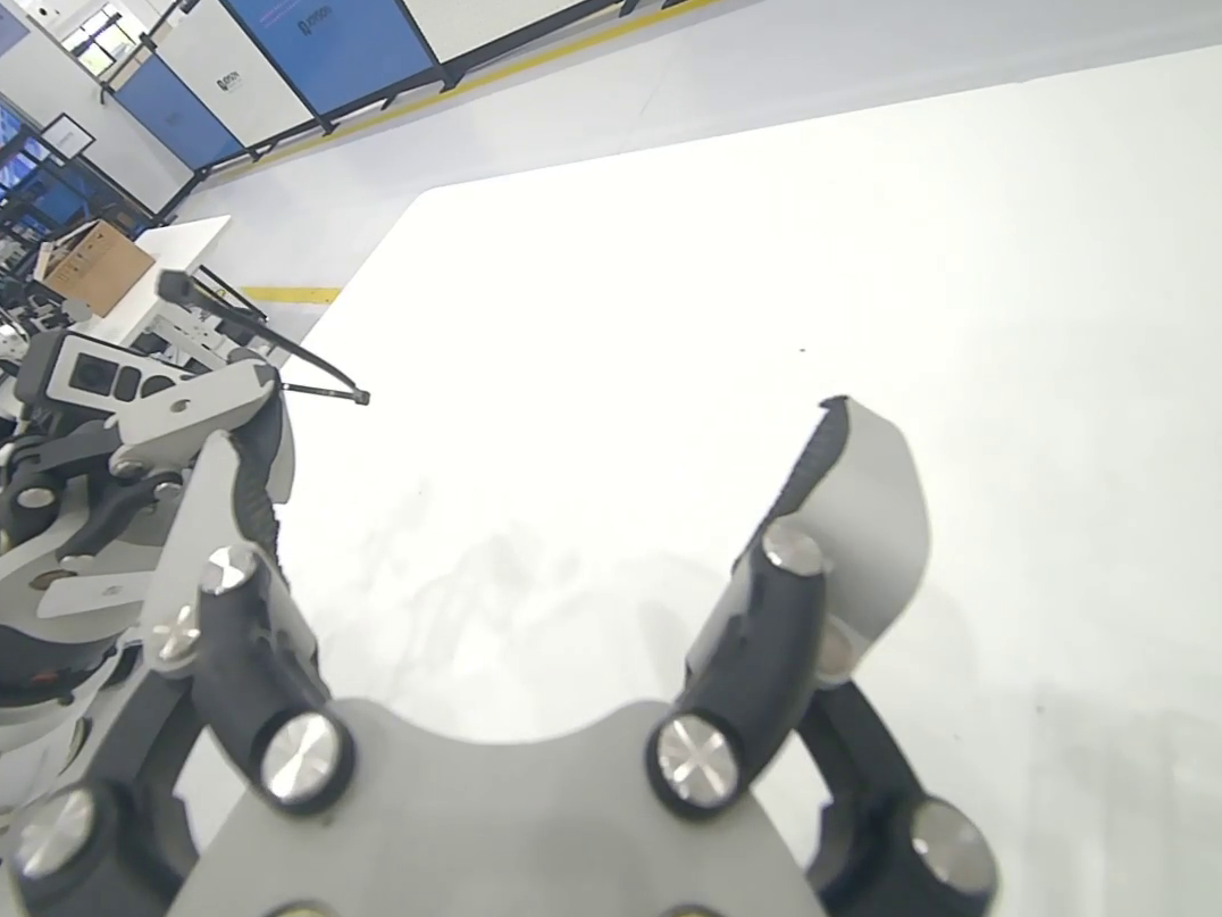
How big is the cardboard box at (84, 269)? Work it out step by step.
Physical size: about 22.3 cm
Edges: (63, 296), (117, 230)
Size in pixels = sqrt((117 - 63)^2 + (296 - 230)^2) = 85 px
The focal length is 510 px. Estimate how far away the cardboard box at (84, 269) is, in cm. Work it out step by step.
Depth = focal length * physical size / size in pixels = 510 * 22.3 / 85 = 133.8 cm
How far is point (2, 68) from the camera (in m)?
3.445
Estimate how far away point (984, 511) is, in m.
0.219
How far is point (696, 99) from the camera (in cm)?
169.4
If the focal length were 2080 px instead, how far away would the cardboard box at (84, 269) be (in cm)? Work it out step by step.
Depth = focal length * physical size / size in pixels = 2080 * 22.3 / 85 = 545.7 cm
